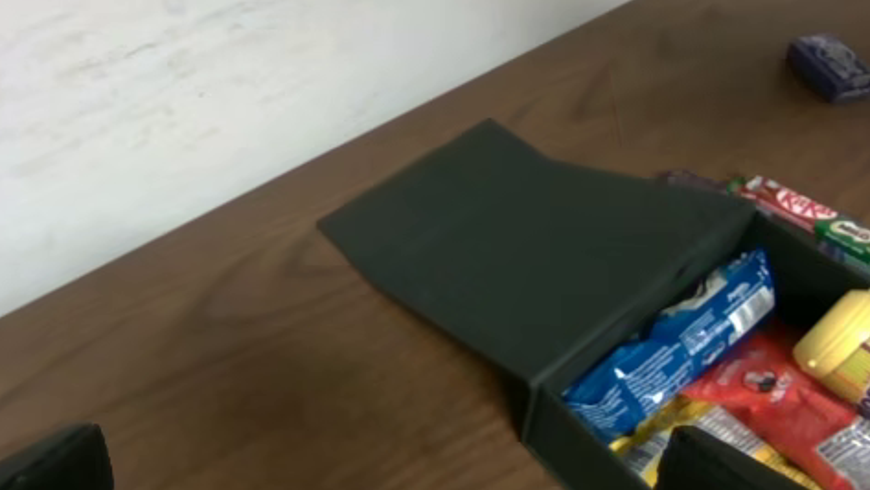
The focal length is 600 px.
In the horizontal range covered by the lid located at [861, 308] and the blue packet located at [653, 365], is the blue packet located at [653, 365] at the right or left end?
Left
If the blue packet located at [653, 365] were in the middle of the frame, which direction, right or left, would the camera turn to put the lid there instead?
Right
